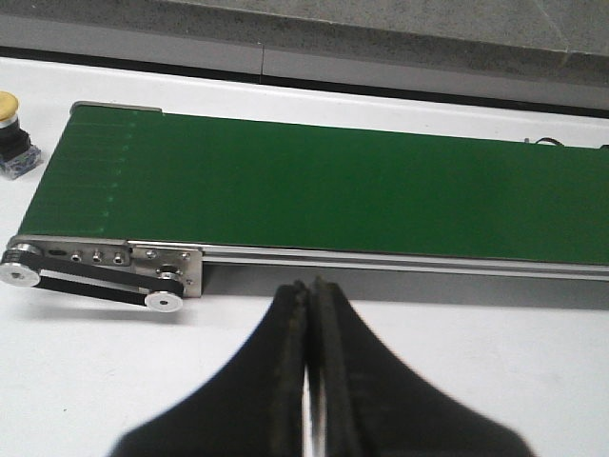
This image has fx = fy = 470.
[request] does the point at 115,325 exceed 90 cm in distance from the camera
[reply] no
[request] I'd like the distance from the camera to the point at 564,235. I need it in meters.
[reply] 0.400 m
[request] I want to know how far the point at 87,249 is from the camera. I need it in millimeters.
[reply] 333 mm
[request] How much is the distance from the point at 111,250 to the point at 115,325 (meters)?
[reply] 0.069 m
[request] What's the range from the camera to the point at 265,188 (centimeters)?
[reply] 39.1 cm
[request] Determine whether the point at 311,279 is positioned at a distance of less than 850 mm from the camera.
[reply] yes
